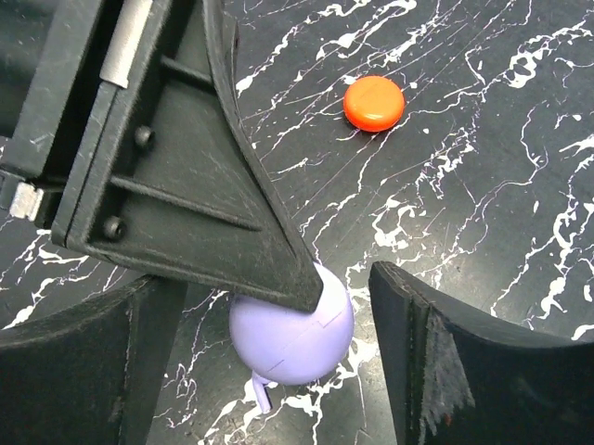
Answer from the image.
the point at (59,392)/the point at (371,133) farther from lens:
the point at (371,133)
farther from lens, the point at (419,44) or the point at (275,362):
the point at (419,44)
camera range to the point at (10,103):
0.107 metres
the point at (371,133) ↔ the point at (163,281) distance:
0.234 metres
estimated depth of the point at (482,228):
0.272 metres
